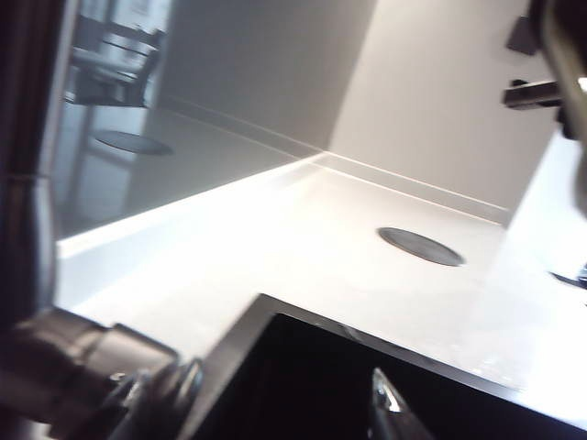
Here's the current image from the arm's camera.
How much more remote from the camera is the spot at (355, 176) than the spot at (262, 354)? A rough figure will do.
958 millimeters
Camera distance of the spot at (240, 379)? A rough figure will do.
310 millimeters
Distance from camera: which is greater, the spot at (375, 157) or the spot at (188, 295)?
The spot at (375, 157)
Compute the depth of the spot at (364, 111) in camera coordinates. A rough figure will do.
1267 millimeters
